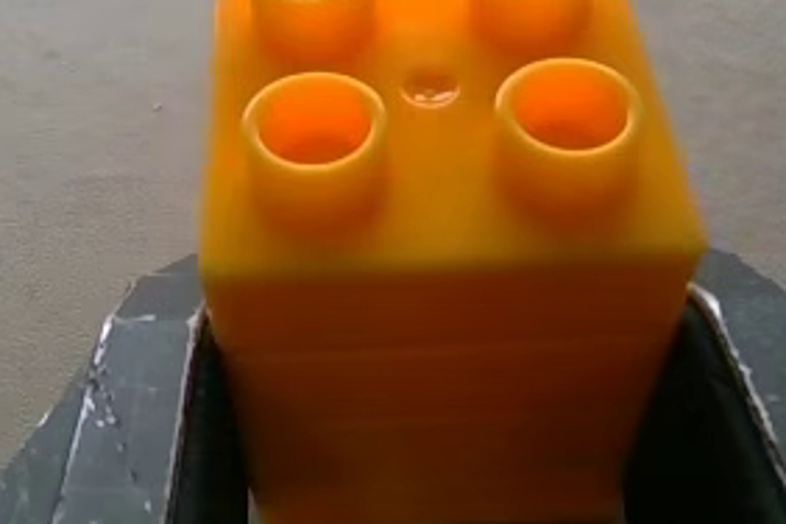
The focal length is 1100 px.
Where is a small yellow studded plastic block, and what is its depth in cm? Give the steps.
Pixel: (452, 235)
Edges: (202, 233), (695, 208)
Span in pixels = √((695 − 202)² + (233 − 208)²) = 494 px
Actual span ≈ 3.3 cm
Distance = focal length × actual span ÷ span in pixels = 1100 × 3.3 ÷ 494 = 7.3 cm
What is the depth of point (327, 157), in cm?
7.9
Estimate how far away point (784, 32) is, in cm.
14.3
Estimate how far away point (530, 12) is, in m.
0.081
